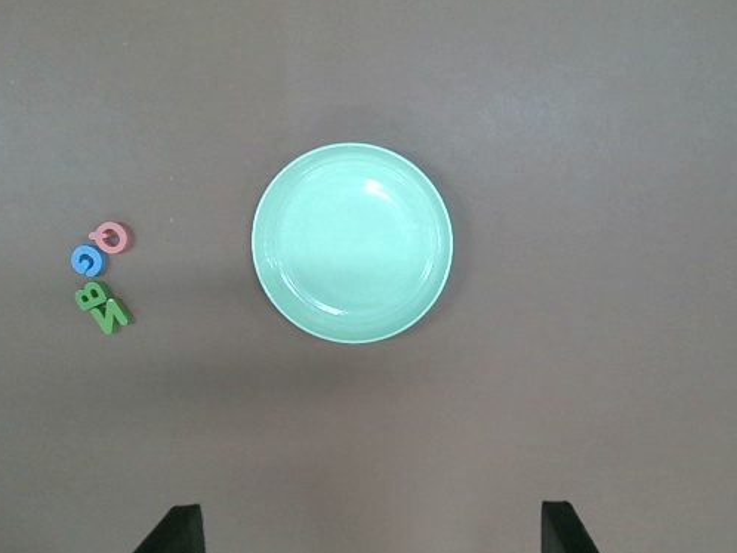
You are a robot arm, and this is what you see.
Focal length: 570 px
Is the gripper more to the left than the mint green plate near 352,235 is? Return a boolean.
false
Along the approach vector, what's the offset from the TCP to the mint green plate near 352,235?
43.4cm
As viewed from the wrist camera, by how much is the mint green plate near 352,235 above or below the gripper's line?
up 8.1cm
